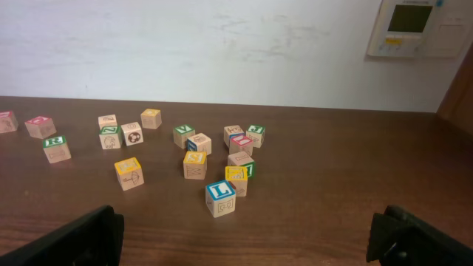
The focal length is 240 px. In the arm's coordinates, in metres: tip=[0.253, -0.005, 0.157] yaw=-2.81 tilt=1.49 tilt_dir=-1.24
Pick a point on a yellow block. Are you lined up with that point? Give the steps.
Yellow block: at (127, 165)
Spot straight below the gripper: below the image
Gap right in the image ≈ -0.149 m
Gap up in the image ≈ 0.205 m
Image right, in the arm's axes = (cos(yaw), sin(yaw)) = (cos(-2.81), sin(-2.81)) = (-0.946, -0.326)
Image up, in the arm's axes = (-sin(yaw), cos(yaw)) = (0.326, -0.946)
Move = gap right · image right + gap up · image up = -0.149 · (-0.946, -0.326) + 0.205 · (0.326, -0.946) = (0.208, -0.145) m
Goal = tip + move = (0.253, -0.005) + (0.208, -0.145) = (0.461, -0.150) m
Length of the move = √(0.208² + (-0.145)²) = 0.254 m
Lined up (within 0.02 m)? 0.254 ≥ 0.02, so no
